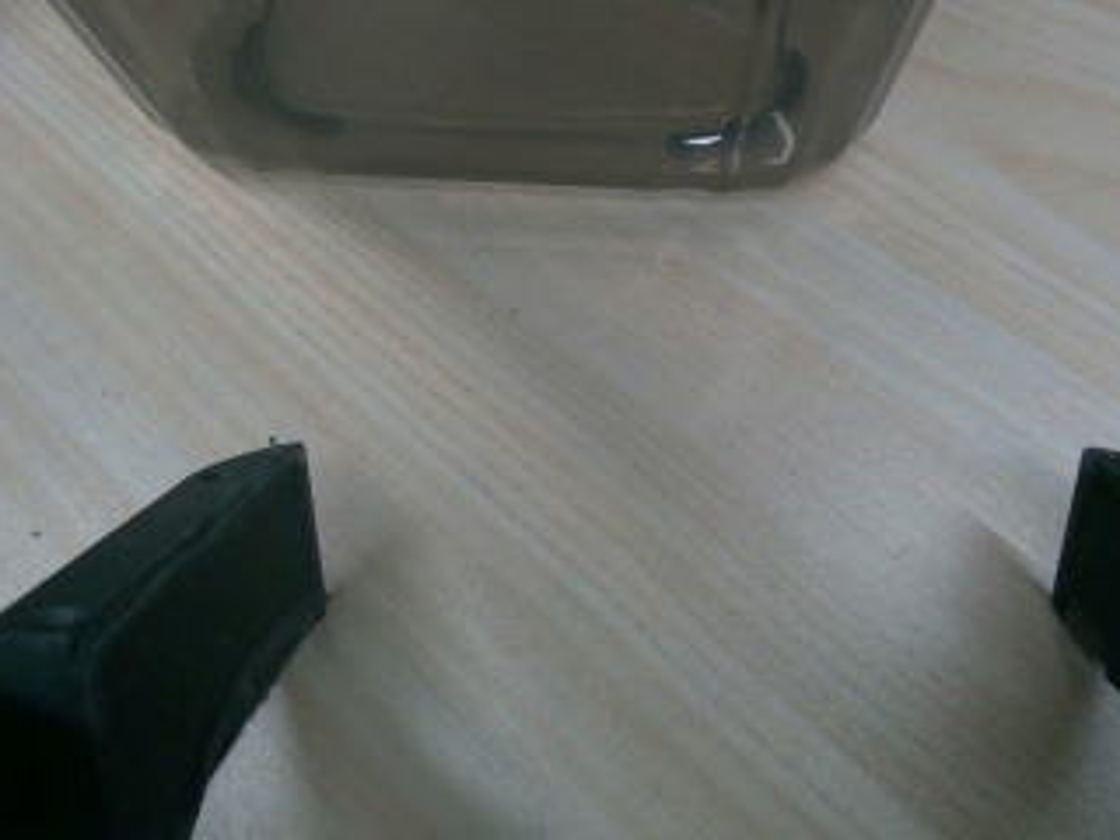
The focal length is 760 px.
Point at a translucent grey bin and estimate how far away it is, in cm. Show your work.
Location: (708, 96)
Opposite edges: (134, 94), (883, 94)
Apparent span = 883 - 134 = 749 px
Actual span ≈ 13.8 cm
Distance = focal length * actual span / apparent span = 760 * 13.8 / 749 = 14.0 cm
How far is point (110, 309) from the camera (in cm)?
11.9
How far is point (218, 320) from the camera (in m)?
0.118
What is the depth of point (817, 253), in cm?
12.3
